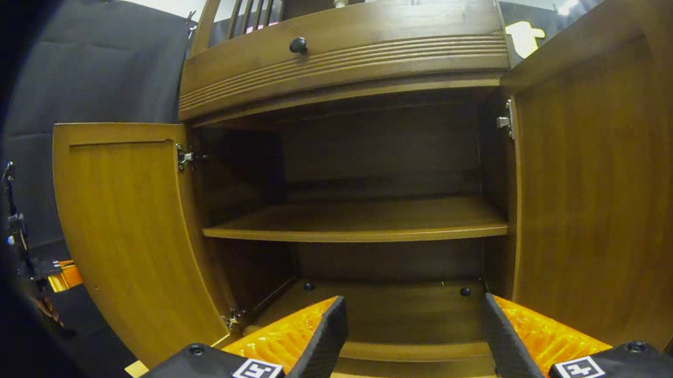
- How far away from the viewer does the dark knob at [298, 45] sit?
1. 13.9 inches
2. 4.0 inches
3. 7.5 inches
4. 25.8 inches
- 1. 13.9 inches
- How far away from the viewer does the surface at [203, 268] sit?
1. 12.3 inches
2. 19.2 inches
- 2. 19.2 inches
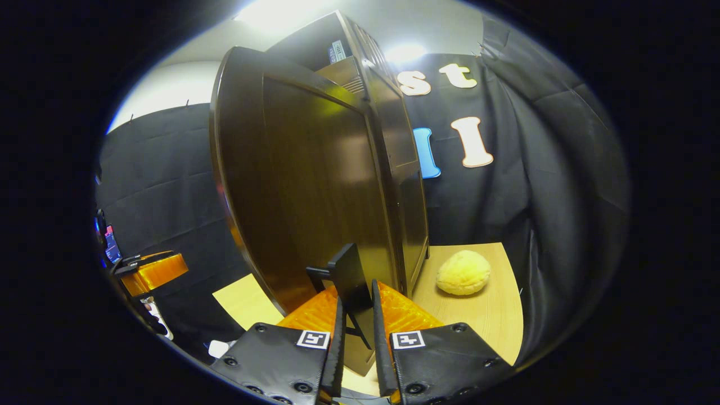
- How far away from the viewer does the surface at [482, 206] sit?
1. 65.1 inches
2. 32.4 inches
- 2. 32.4 inches
- How far away from the viewer does the yellow plush ball at [463, 273] sit?
1. 16.5 inches
2. 4.8 inches
3. 8.9 inches
4. 30.4 inches
- 1. 16.5 inches
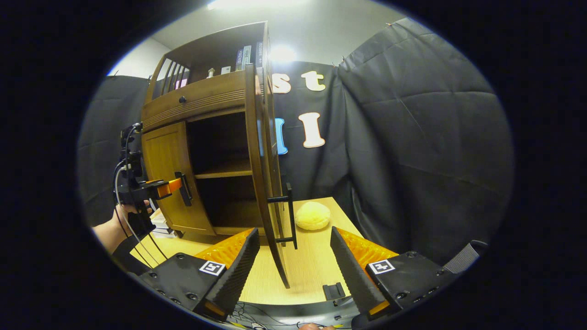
- How far away from the viewer does the surface at [390, 183] sit?
1. 63.0 inches
2. 29.5 inches
- 2. 29.5 inches
- How far away from the viewer does the table at [312, 270] sit?
1. 15.2 inches
2. 7.9 inches
3. 56.0 inches
4. 29.2 inches
- 1. 15.2 inches
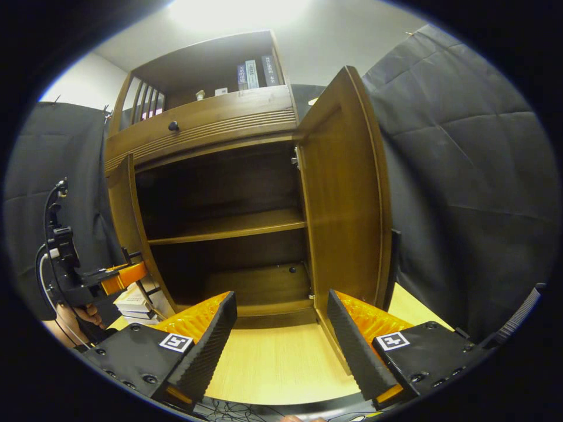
- How far away from the viewer does the surface at [207, 140] sit?
1. 14.8 inches
2. 60.4 inches
3. 29.9 inches
- 1. 14.8 inches
- How far away from the viewer does the wooden shoe cabinet at [210, 126] sit?
1. 7.7 inches
2. 14.6 inches
- 2. 14.6 inches
